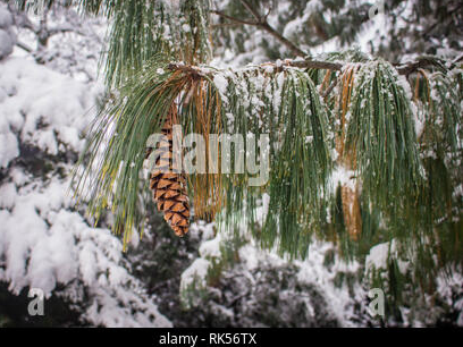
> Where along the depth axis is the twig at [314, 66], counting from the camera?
Around 70 cm.
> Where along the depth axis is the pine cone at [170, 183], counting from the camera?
Around 57 cm.
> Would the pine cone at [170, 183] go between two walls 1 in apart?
Nope.
